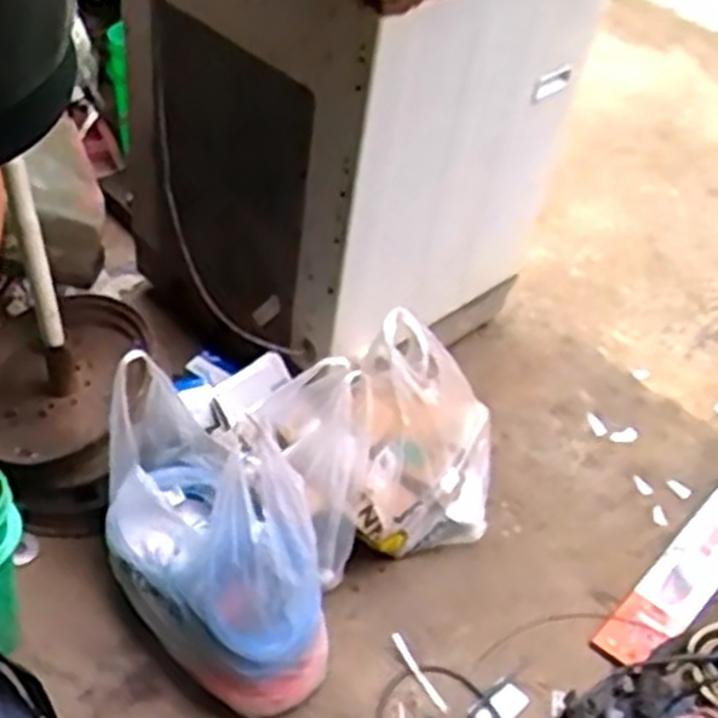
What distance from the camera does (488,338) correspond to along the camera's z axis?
6.498ft

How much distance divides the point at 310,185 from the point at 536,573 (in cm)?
70.1

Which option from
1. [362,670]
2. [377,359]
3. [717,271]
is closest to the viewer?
[362,670]

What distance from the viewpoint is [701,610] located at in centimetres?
145.6

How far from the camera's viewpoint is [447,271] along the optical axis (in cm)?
163.6

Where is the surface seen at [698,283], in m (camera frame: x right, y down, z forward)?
(0.800, -0.174, 2.367)

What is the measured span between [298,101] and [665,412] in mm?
904

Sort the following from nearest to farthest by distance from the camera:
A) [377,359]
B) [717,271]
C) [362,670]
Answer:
[362,670], [377,359], [717,271]

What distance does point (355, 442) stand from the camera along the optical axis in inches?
55.08

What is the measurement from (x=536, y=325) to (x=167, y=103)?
0.83 metres

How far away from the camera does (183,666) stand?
4.290 feet

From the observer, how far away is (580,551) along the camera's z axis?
1.54 m

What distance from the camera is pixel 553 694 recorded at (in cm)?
134.9

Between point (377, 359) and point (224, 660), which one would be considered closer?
point (224, 660)

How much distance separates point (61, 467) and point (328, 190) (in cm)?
58.2

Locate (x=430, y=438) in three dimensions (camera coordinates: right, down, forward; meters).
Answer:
(0.104, 0.118, 1.417)

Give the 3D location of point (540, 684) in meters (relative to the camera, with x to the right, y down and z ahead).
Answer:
(0.261, 0.469, 1.376)

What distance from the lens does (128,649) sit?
53.58 inches

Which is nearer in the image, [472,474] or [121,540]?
[121,540]

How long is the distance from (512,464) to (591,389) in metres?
0.22

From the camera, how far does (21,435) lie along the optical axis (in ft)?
4.96

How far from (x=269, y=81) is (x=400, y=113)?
0.669 feet
